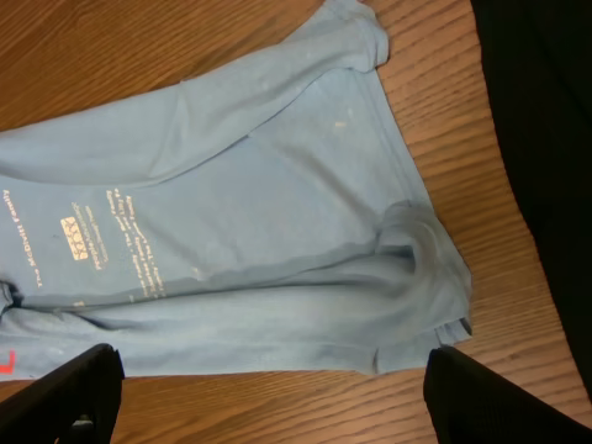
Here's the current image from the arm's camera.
**Question:** Find out if the spot at (419, 248) is farther than 70 centimetres from the camera
A. Yes B. No
**Answer:** B. No

**Question:** Where along the depth axis is the spot at (506, 63), counting from the camera?
A. 39.6 centimetres B. 17.1 centimetres C. 26.0 centimetres D. 11.2 centimetres
**Answer:** C. 26.0 centimetres

**Question:** Is the camera more than 10 centimetres away from the spot at (476, 179)?
A. No B. Yes
**Answer:** B. Yes

**Question:** distance from camera to the spot at (426, 21)?
A. 13.4 centimetres B. 27.0 centimetres
**Answer:** B. 27.0 centimetres

**Question:** Not the pixel distance, the real one: how far is the spot at (426, 21) from the spot at (501, 151)?
A. 10.0 centimetres B. 14.5 centimetres
**Answer:** A. 10.0 centimetres

**Question:** Estimate the camera's range to the spot at (183, 350).
A. 35.7 centimetres B. 71.9 centimetres
**Answer:** A. 35.7 centimetres

**Question:** Guess how far the spot at (501, 151) is from the lens.
A. 53.6 centimetres B. 27.3 centimetres
**Answer:** B. 27.3 centimetres

